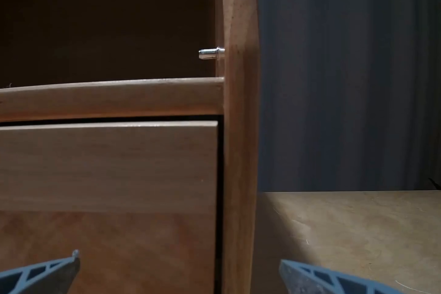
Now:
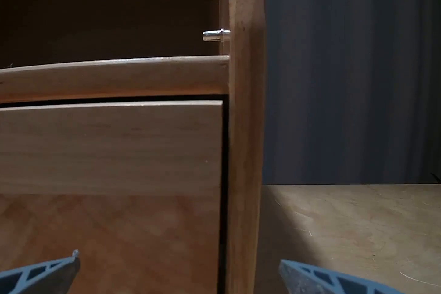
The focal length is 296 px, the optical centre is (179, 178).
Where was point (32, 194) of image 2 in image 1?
[31, 211]
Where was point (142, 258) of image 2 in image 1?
[139, 274]
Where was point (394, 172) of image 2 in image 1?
[392, 177]
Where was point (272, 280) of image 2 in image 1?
[269, 290]
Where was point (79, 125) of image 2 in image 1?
[78, 145]
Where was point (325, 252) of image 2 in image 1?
[322, 260]
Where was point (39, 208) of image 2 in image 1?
[38, 224]
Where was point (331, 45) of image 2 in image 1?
[328, 51]
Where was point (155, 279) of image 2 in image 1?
[152, 293]
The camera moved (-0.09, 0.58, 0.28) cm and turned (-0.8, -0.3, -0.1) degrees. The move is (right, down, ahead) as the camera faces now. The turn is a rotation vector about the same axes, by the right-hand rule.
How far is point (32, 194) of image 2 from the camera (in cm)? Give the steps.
In image 1: (31, 211)
Lens distortion: too large to triangulate
Estimated depth ≈ 12.9 cm
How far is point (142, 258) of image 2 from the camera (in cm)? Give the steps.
In image 1: (139, 274)
Lens distortion: small
Without the rotation = (139, 274) rotated by (0.8, 0.3, 0.1) degrees = (141, 269)
Parallax in y = 269 − 258 = 11 px
Pixels from centre = 269 − 178 = 91 px
Depth = (focal length × move down − pixels from centre × move ahead) ÷ parallax = (296 × 0.58 − 91 × 0.28) ÷ 11 = (171.68 − 25.48) ÷ 11 = 146.2 ÷ 11 = 13.3 cm
